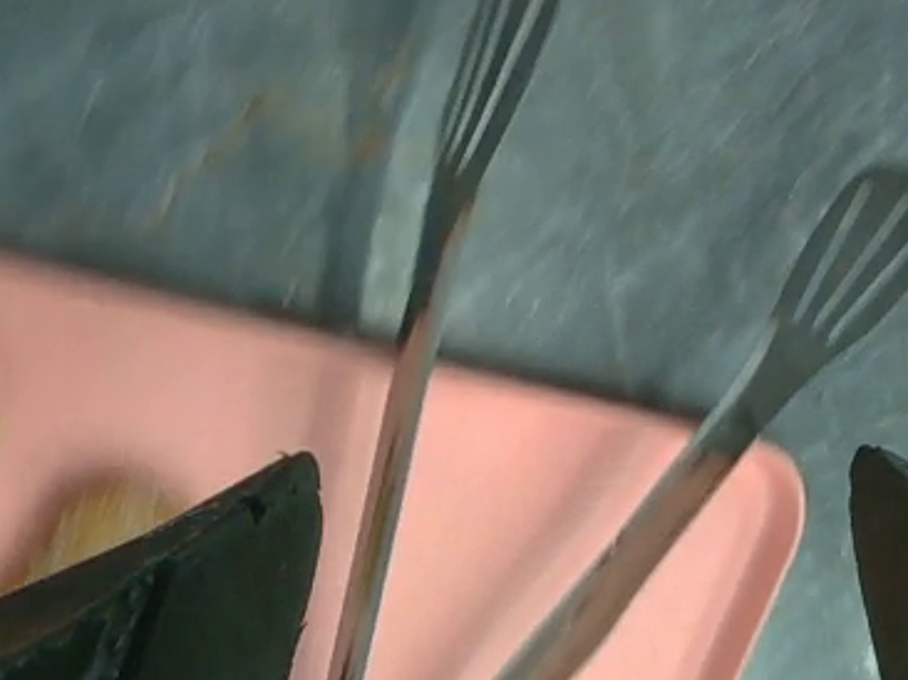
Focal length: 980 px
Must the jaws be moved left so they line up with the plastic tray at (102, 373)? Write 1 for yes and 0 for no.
1

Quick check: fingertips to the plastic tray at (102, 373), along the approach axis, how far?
~50 mm

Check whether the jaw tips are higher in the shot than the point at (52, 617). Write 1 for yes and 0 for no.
1

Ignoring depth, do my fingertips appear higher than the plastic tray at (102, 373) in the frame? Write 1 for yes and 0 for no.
0

